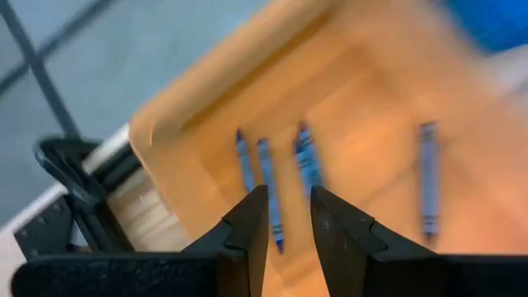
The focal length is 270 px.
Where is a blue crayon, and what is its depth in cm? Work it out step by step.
Pixel: (265, 156)
Opposite edges: (262, 138), (281, 252)
Size in pixels = √((281 - 262)² + (252 - 138)²) = 116 px
Actual size ≈ 9.2 cm
Depth = focal length × actual size / size in pixels = 270 × 9.2 / 116 = 21.4 cm
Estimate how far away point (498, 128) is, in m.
0.19
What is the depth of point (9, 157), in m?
1.30
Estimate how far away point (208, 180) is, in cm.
22.3
